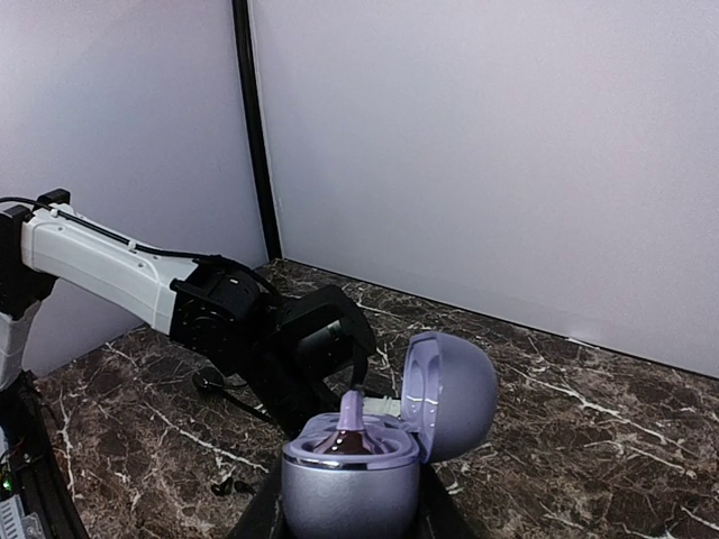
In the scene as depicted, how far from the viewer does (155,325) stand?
0.30 m

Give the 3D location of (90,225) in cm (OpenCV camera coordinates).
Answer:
(-24.8, -4.3, 31.0)

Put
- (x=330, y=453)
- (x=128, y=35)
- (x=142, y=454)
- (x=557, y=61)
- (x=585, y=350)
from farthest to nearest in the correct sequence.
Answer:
(x=128, y=35), (x=585, y=350), (x=557, y=61), (x=142, y=454), (x=330, y=453)

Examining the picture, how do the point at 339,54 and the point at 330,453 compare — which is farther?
the point at 339,54

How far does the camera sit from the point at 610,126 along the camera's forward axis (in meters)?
0.46

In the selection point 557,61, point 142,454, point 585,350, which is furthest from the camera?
point 585,350

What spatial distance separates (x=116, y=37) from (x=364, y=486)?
92.4cm

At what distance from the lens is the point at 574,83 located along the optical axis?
0.47 m

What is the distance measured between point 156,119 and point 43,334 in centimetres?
53.6

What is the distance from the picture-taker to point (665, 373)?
459 millimetres

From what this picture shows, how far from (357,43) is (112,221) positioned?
2.098 ft

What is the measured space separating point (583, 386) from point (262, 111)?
3.084 feet

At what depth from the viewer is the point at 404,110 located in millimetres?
676

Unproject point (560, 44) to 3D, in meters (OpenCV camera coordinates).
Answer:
(0.318, -0.341, 0.453)

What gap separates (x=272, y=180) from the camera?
3.305 ft

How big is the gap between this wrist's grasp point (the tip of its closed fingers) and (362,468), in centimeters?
3.5

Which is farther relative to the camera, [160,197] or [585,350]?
[160,197]

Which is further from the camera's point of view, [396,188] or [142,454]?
[396,188]

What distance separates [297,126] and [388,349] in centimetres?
56.6

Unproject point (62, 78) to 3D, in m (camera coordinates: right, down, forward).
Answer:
(-0.579, -0.386, 0.558)

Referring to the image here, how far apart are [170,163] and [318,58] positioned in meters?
0.41

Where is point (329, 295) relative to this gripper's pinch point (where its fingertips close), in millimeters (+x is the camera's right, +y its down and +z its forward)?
(-17, -30, 222)

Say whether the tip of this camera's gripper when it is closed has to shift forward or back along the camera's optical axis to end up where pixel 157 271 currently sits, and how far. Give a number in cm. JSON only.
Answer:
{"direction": "forward", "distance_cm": 20.2}

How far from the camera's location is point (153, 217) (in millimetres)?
805

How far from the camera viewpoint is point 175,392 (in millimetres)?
561

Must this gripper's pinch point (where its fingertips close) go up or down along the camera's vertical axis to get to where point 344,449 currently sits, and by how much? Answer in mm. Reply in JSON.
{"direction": "up", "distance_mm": 18}

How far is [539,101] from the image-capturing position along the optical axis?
1.685ft
